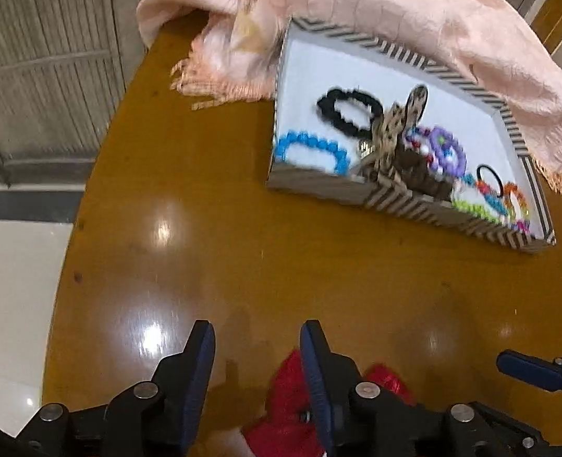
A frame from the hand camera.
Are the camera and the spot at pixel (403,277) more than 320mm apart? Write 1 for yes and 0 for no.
0

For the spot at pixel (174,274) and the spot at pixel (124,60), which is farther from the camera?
spot at pixel (124,60)

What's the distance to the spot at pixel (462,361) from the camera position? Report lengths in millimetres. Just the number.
216

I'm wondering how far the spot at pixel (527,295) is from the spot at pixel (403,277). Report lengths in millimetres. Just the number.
175

